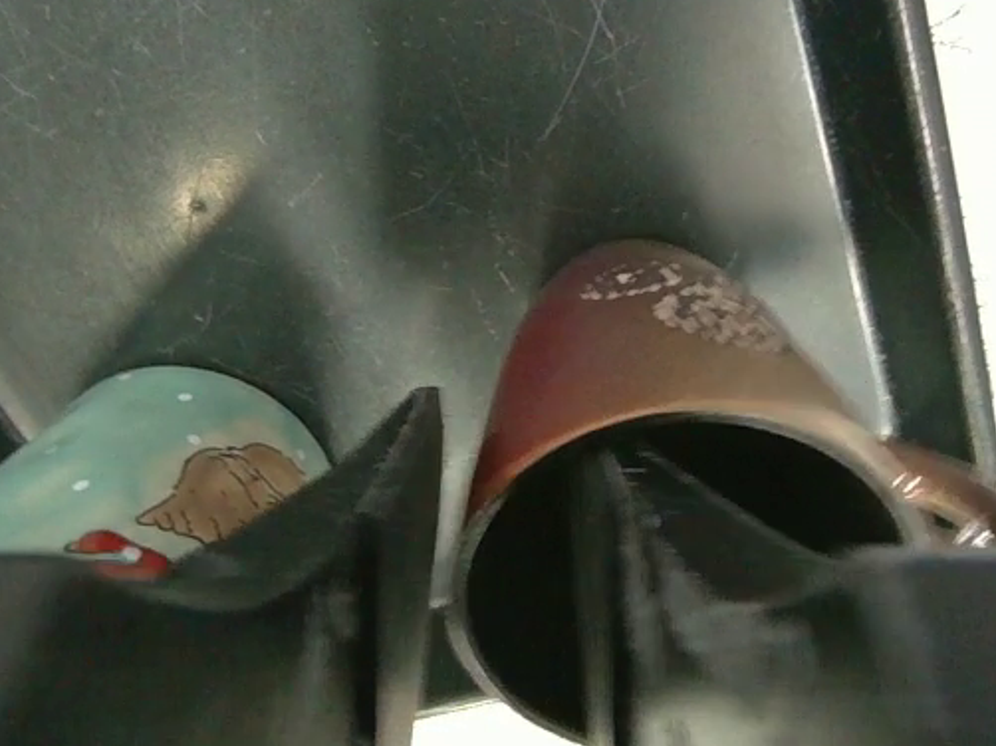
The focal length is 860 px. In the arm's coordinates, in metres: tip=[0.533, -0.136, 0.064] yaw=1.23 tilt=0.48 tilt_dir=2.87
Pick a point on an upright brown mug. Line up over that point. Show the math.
Upright brown mug: pixel (653, 336)
Going straight down, the gripper lands at: (503, 402)
Error right in the picture ~ 0.025 m
Error up in the picture ~ 0.017 m
Picture right, in the arm's axes = (cos(yaw), sin(yaw)) = (cos(1.23), sin(1.23)) = (0.334, 0.942)
Picture up, in the arm's axes = (-sin(yaw), cos(yaw)) = (-0.942, 0.334)
Move = error right * picture right + error up * picture up = 0.025 * (0.334, 0.942) + 0.017 * (-0.942, 0.334) = (-0.008, 0.029) m
Goal = tip + move = (0.533, -0.136) + (-0.008, 0.029) = (0.525, -0.107) m
Distance to move = sqrt((-0.008)**2 + 0.029**2) = 0.030 m
Already lined up (within 0.02 m)? 0.030 >= 0.02, so no
